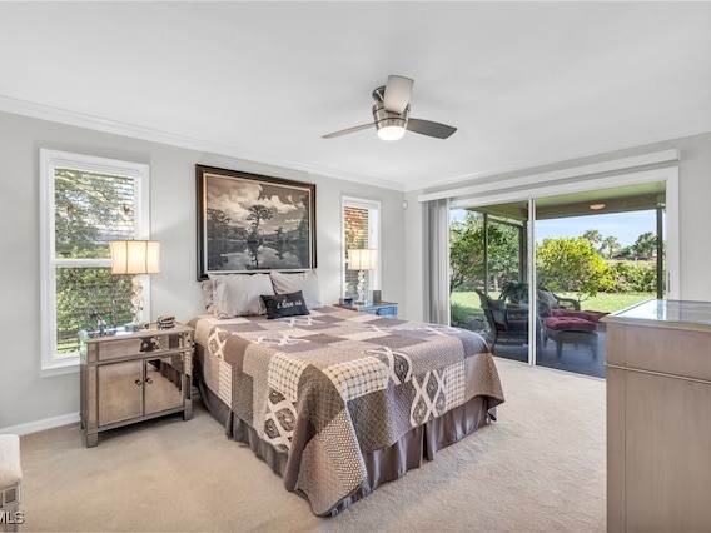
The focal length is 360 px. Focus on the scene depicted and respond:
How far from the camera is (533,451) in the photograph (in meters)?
2.53

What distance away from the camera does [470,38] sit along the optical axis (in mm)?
2032

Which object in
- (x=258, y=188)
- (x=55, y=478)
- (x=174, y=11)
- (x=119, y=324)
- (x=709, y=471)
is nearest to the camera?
(x=709, y=471)

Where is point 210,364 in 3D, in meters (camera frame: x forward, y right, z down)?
(2.90, -1.20, 0.81)

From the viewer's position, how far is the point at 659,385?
154cm

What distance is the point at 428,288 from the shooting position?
5.60 m

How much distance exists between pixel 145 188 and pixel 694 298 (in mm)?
5193

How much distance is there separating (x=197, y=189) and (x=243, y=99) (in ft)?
4.06

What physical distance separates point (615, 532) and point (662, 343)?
0.85 meters

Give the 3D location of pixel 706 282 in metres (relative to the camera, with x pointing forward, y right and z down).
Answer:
(3.43, 3.19, 0.14)

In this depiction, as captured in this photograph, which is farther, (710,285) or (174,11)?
(710,285)

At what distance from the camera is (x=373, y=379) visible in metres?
2.02

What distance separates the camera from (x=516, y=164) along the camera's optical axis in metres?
4.54

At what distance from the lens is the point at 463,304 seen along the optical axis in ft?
17.8

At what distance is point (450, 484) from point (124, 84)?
11.0 ft

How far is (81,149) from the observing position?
9.51ft

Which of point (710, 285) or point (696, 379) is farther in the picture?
point (710, 285)

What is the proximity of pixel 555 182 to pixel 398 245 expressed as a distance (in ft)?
7.47

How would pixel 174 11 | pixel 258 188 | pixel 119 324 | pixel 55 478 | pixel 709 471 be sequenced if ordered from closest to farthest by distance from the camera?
pixel 709 471 → pixel 174 11 → pixel 55 478 → pixel 119 324 → pixel 258 188

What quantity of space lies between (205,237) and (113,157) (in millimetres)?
1048

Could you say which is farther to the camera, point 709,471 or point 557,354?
point 557,354

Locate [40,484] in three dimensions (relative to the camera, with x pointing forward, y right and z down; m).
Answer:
(2.00, -1.84, 1.28)

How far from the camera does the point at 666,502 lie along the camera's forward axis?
1.52 m
